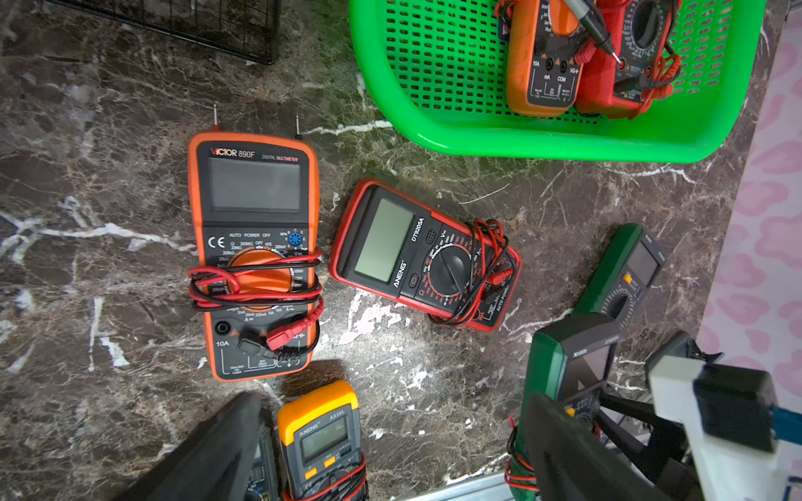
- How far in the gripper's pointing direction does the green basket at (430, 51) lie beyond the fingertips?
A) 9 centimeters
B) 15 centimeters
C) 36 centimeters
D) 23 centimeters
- D
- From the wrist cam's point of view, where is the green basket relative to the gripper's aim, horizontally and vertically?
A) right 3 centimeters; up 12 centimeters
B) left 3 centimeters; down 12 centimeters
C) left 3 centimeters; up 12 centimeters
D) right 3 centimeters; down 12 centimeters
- A
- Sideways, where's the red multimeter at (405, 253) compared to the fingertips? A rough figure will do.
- right 1 centimeter
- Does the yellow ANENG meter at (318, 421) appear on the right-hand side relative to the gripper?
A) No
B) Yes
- A
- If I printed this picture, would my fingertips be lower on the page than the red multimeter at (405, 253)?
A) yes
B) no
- A
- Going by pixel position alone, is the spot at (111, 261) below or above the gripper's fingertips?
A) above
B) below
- A
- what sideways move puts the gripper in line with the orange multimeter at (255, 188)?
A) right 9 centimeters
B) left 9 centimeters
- B
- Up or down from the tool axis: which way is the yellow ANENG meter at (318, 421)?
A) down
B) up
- A
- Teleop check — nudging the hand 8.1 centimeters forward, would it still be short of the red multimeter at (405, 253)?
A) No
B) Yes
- B
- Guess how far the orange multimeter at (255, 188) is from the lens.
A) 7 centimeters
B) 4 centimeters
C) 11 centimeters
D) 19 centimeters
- D
